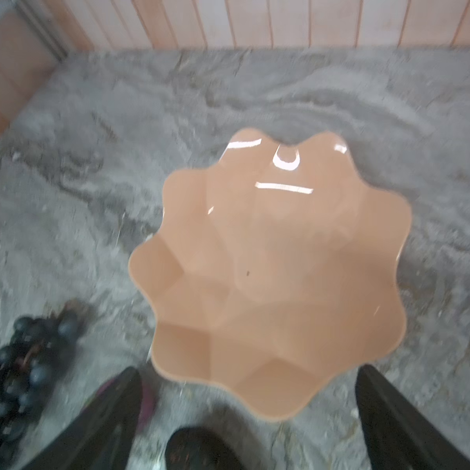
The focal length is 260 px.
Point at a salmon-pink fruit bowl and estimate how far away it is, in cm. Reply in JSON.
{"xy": [275, 264], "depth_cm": 28.6}
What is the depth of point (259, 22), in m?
0.47
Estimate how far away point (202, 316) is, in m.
0.26
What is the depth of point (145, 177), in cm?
39.9
